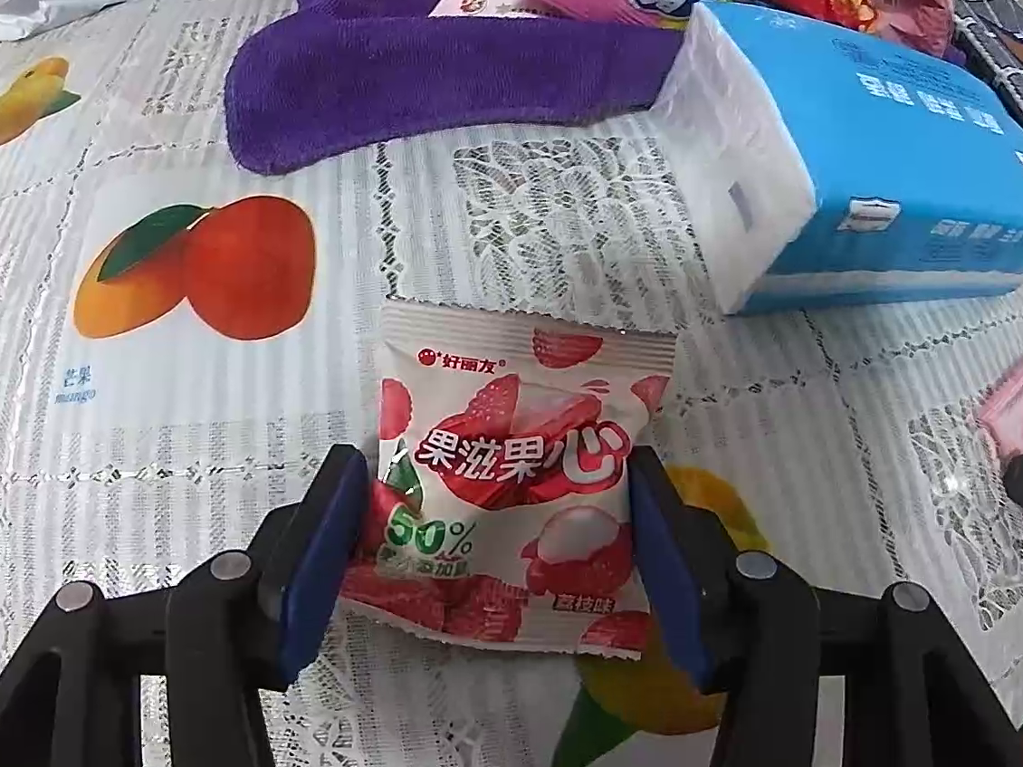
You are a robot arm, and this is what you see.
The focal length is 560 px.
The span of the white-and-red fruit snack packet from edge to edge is 5 cm.
